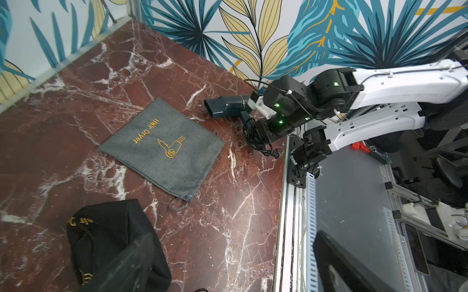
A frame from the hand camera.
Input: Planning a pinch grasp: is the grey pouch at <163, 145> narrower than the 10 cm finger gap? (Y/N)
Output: N
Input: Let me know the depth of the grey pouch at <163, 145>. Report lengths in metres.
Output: 0.451 m
